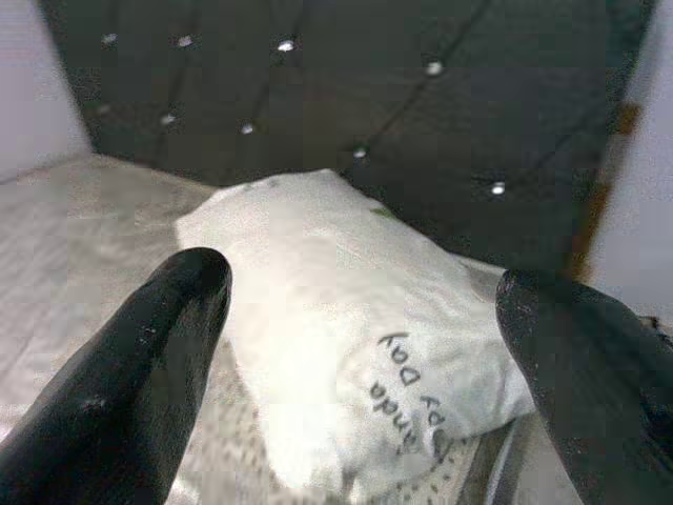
please estimate depth for point <583, 348>
I need it in cm. Number only.
7.2
Less than 40 cm between the lens and point <611, 126>? True or false?
False
What's the z-distance of point <425, 76> from the camera (cm)? Number only.
70.0
Say which is nearer to the lens: point <33, 334> or point <455, 305>.
point <455, 305>
Camera-to-point <433, 246> range (cm)? Number only.
60.2
Depth to point <644, 55>, please. I need it in cm. Number only.
57.0
Based on this photo, what's the distance between point <583, 348> and point <455, 305> (cm)? Number only.
43.7
